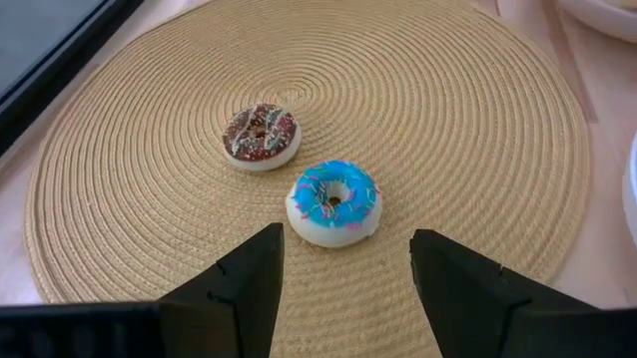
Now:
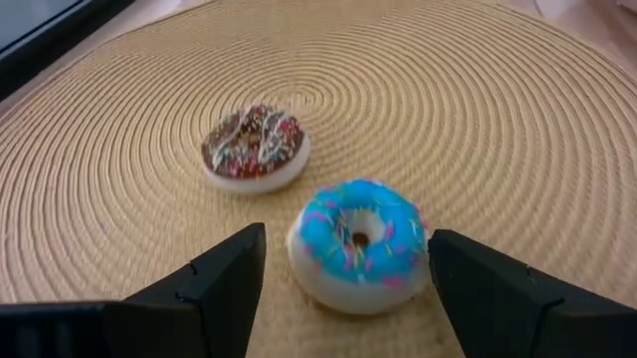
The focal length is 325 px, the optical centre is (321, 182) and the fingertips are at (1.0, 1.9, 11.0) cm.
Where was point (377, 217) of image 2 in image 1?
[345, 186]
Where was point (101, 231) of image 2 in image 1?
[155, 199]
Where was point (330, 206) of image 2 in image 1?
[314, 179]
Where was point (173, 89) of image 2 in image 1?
[192, 86]
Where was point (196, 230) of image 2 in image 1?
[223, 197]
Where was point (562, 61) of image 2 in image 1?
[503, 57]
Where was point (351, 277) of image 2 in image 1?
[326, 224]
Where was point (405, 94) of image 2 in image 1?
[377, 88]
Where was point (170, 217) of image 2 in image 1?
[203, 188]
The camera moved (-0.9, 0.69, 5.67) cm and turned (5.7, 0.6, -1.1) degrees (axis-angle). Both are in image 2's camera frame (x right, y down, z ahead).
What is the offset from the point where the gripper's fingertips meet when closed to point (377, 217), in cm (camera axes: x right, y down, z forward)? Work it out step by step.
Same point in image 1: (345, 186)
Lens distortion: small
With the camera's turn undone = (345, 186) rotated by (-5.7, -0.6, 1.1) degrees = (341, 219)
Disparity in x = 341 - 377 = -36 px
Pixels from centre = 341 - 321 = 20 px
Depth = (focal length * move right - pixels from centre * move ahead) / disparity = (325 * (-0.9) - 20 * 5.67) / (-36) = (-292.5 - 113.4) / (-36) = -405.9 / (-36) = 11.3 cm
Right of the camera = (x - centre x) * depth / focal length = (377 - 321) * 11.3 / 325 = 1.9 cm
Down from the camera = (y - centre y) * depth / focal length = (217 - 182) * 11.3 / 325 = 1.2 cm
From the fingertips = (right, down, depth) - fingertips = (1.9, 1.2, 11.3) - (1.0, 1.9, 11.0) = (0.9, -0.7, 0.3) cm
Would closing now pinch that exact spot? yes
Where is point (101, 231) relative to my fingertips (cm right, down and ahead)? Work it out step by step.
Same point in image 1: (155, 199)
Lens distortion: small
With the camera's turn undone = (155, 199) rotated by (-5.7, -0.6, 1.1) degrees = (148, 229)
Disparity in x = 148 - 101 = 47 px
Pixels from centre = 148 - 321 = -173 px
Depth = (focal length * move right - pixels from centre * move ahead) / disparity = (325 * (-0.9) - (-173) * 5.67) / 47 = (-292.5 - (-980.91)) / 47 = 688.41 / 47 = 14.6 cm
Right of the camera ≈ -10.0 cm
Down from the camera ≈ 2.3 cm
From the fingertips = (right, down, depth) - fingertips = (-10.0, 2.3, 14.6) - (1.0, 1.9, 11.0) = (-11.0, 0.4, 3.6) cm
Would closing now pinch that exact spot? no
